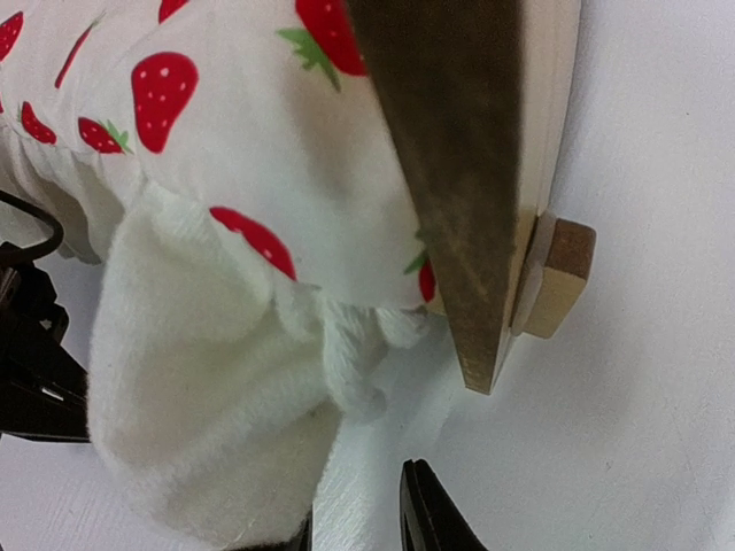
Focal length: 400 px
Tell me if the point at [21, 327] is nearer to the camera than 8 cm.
No
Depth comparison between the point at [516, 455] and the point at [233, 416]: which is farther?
The point at [516, 455]
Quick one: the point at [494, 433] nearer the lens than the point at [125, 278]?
No
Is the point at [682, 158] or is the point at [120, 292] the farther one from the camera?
The point at [682, 158]
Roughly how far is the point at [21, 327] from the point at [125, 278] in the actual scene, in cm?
10.9 cm
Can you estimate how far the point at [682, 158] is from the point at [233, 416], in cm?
21.4 cm
